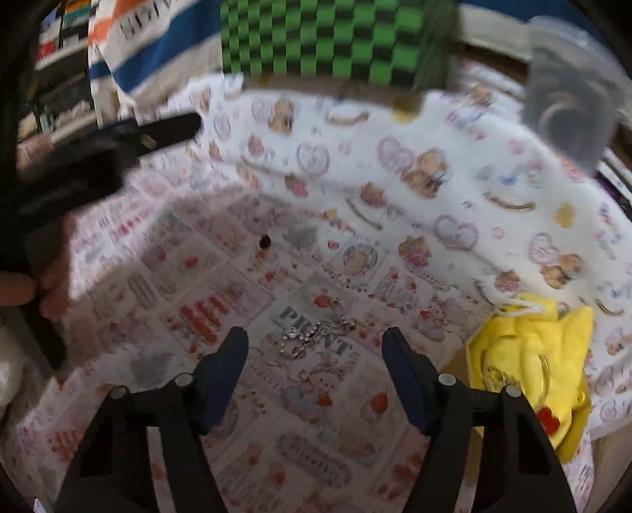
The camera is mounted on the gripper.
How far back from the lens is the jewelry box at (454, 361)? Around 5 inches.
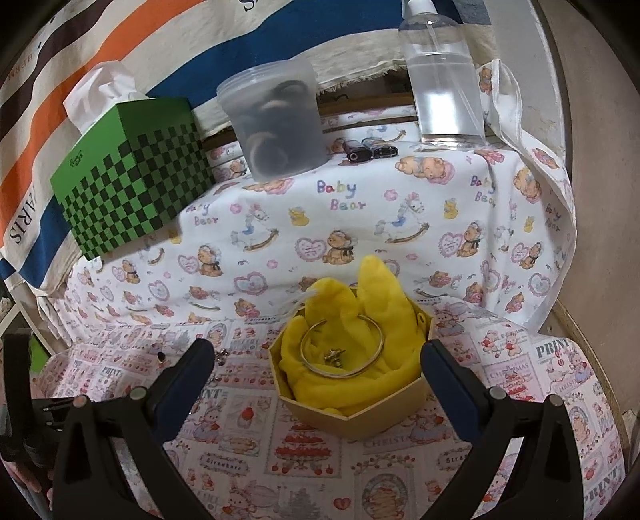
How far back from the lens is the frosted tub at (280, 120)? Around 7 inches.
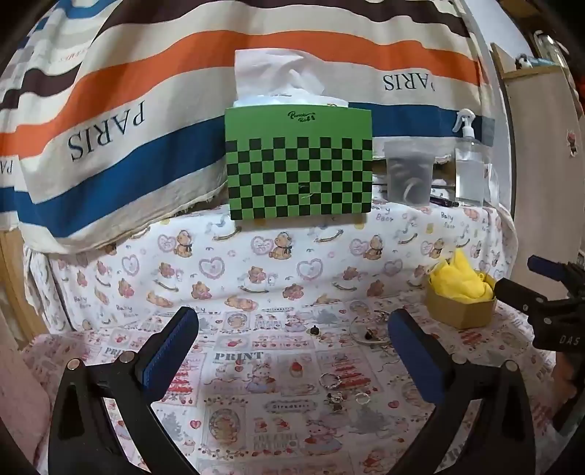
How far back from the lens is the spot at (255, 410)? Around 6 inches.
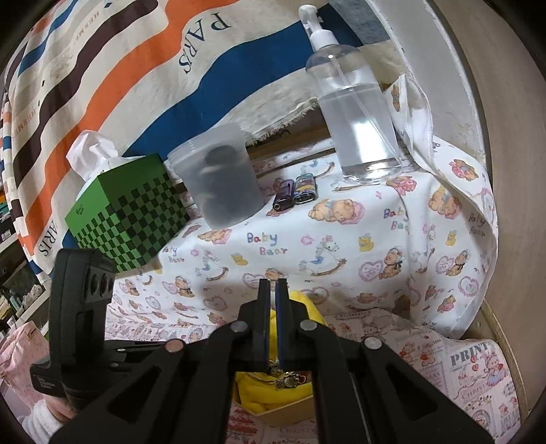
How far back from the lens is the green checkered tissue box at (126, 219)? Around 9 inches.
